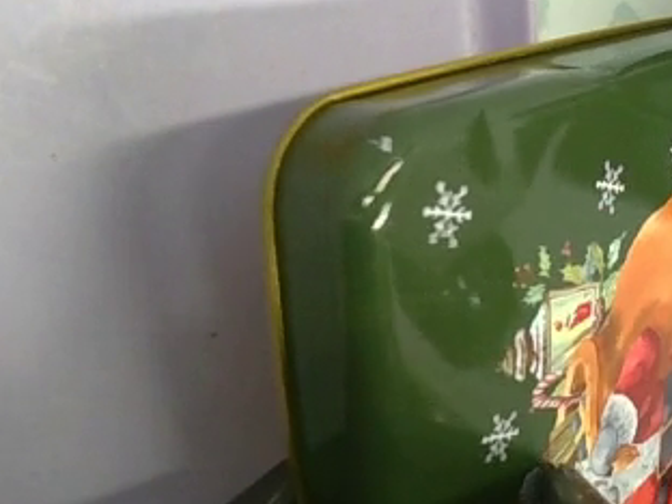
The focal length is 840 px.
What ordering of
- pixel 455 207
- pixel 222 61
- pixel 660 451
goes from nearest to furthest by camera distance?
pixel 455 207 < pixel 222 61 < pixel 660 451

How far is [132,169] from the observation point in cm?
13.8

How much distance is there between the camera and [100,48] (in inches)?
5.30

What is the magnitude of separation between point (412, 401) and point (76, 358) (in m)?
0.052

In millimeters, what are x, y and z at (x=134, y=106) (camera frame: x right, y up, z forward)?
(-30, 22, 138)

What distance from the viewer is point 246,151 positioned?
0.491 ft

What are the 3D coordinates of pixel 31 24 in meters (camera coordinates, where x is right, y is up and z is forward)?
(-0.042, 0.031, 0.129)

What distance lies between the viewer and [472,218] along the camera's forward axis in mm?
126

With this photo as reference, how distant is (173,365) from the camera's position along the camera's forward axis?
14.3cm

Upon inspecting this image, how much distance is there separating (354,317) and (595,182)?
5.6 cm

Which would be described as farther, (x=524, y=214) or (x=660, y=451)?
(x=660, y=451)

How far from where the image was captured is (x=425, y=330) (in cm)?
12.1

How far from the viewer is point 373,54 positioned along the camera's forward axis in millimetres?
165

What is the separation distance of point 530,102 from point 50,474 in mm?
94

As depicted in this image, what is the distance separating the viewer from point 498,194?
130 millimetres

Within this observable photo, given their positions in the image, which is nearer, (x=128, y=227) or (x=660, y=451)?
(x=128, y=227)

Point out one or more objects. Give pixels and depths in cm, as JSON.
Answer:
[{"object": "purple tray", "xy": [93, 244], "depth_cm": 13.5}]

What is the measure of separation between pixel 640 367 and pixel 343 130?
9.0 centimetres
